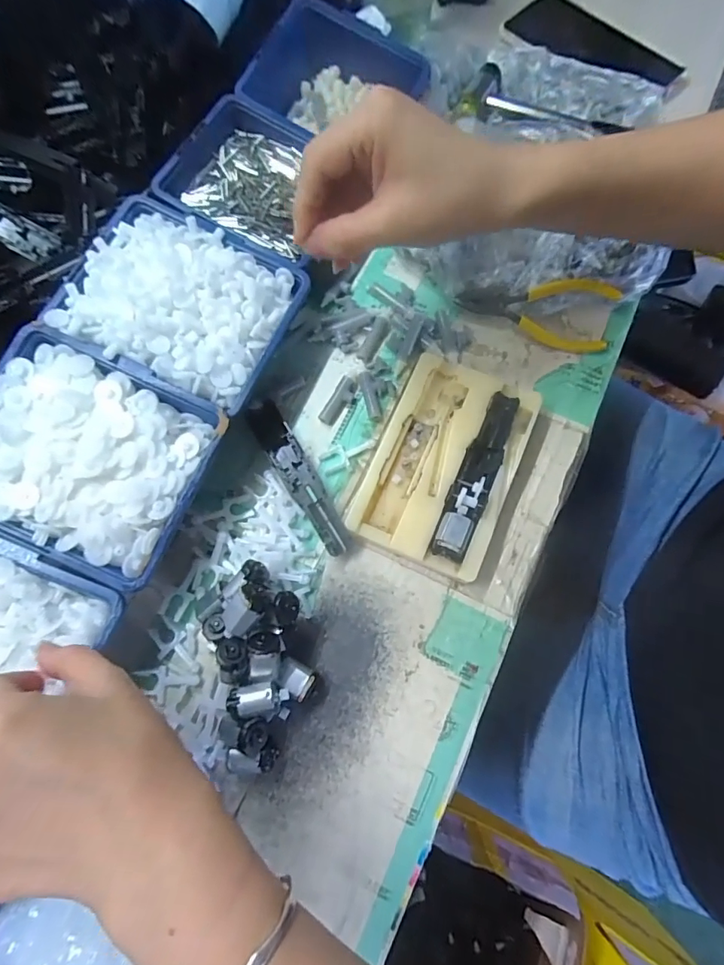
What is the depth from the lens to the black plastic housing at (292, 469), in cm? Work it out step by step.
Opposite edges: (255, 406), (347, 553)
Physical span parallel to the image plane ~ 12.0 cm
Span in pixels = sqrt((347 - 255)**2 + (553 - 406)**2) = 173 px
Focal length ~ 460 px
Distance from the camera = focal length * physical span / span in pixels = 460 * 12.0 / 173 = 31.9 cm
